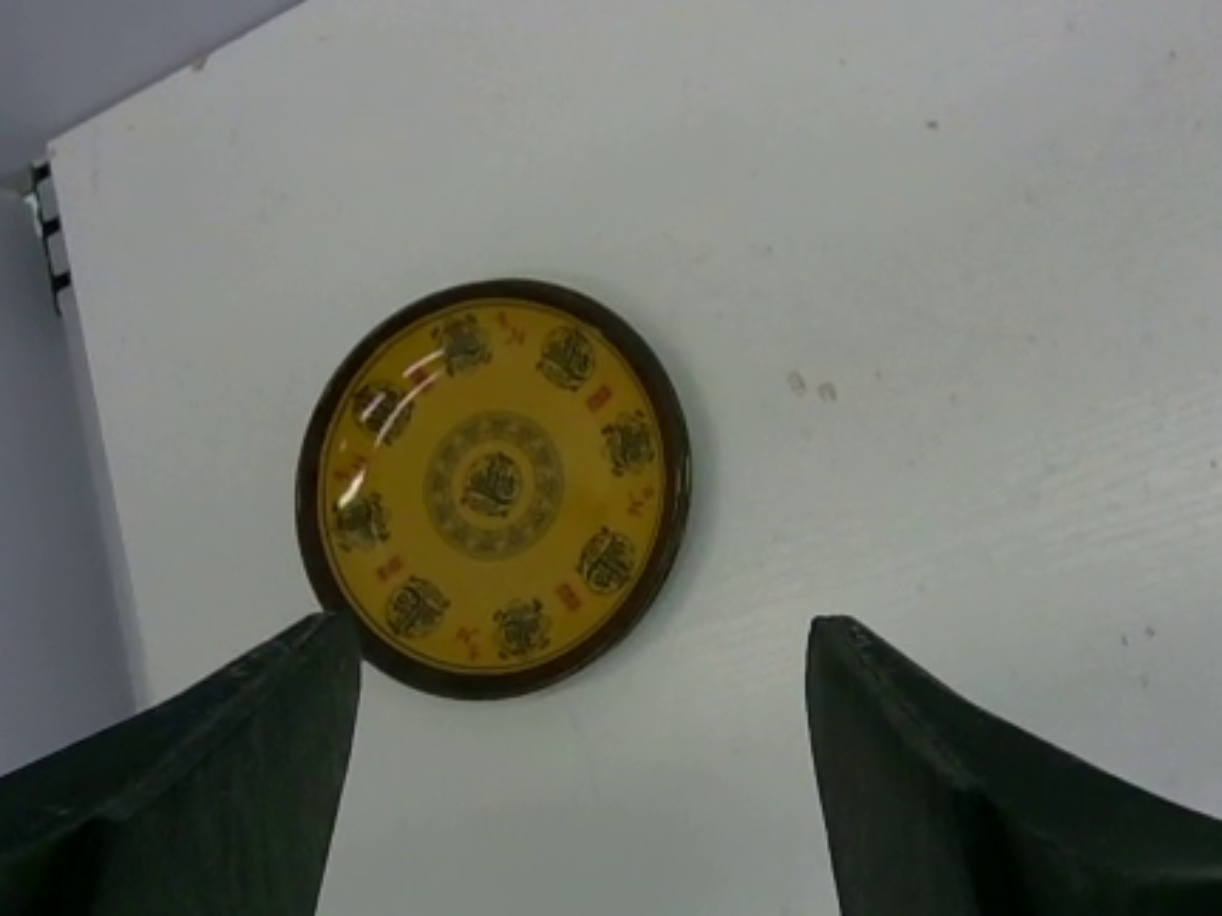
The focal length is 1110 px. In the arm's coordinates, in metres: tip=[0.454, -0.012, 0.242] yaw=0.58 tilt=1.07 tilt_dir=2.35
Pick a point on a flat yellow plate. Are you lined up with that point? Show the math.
Flat yellow plate: at (497, 489)
Going straight down, the gripper lands at: (848, 667)
Error right in the picture ≈ -0.121 m
Error up in the picture ≈ 0.066 m
Picture right, in the arm's axes = (cos(yaw), sin(yaw)) = (cos(0.58), sin(0.58)) = (0.836, 0.548)
Picture up, in the arm's axes = (-sin(yaw), cos(yaw)) = (-0.548, 0.836)
Move = error right × picture right + error up × picture up = -0.121 × (0.836, 0.548) + 0.066 × (-0.548, 0.836) = (-0.137, -0.011) m
Goal = tip + move = (0.454, -0.012) + (-0.137, -0.011) = (0.317, -0.023) m
Distance to move = √((-0.137)² + (-0.011)²) = 0.137 m
Lined up (within 0.02 m)? 0.137 ≥ 0.02, so no
